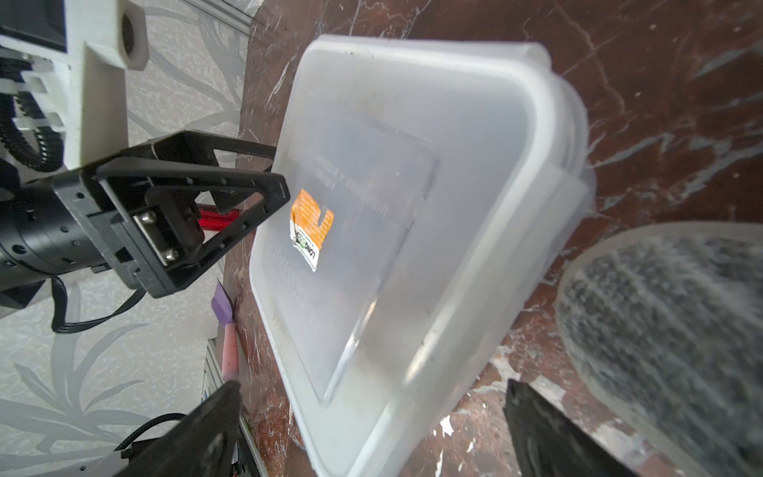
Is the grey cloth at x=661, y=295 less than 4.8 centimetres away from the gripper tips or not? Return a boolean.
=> False
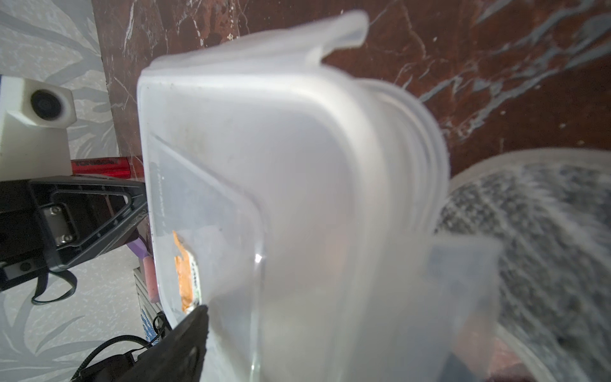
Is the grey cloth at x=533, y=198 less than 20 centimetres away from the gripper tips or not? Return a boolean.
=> True
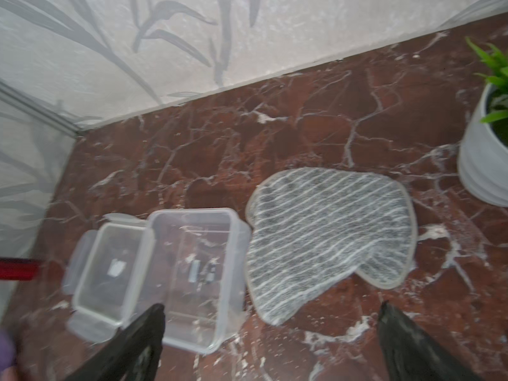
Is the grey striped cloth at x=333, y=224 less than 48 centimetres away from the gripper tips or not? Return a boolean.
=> True
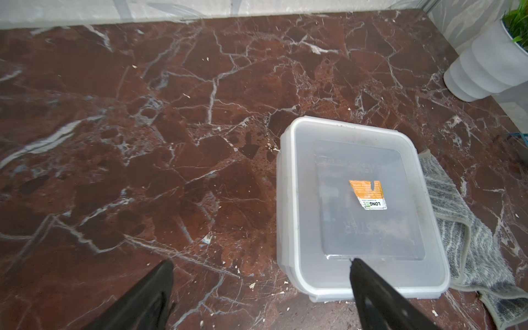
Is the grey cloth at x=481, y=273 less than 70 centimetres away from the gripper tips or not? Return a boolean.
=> True
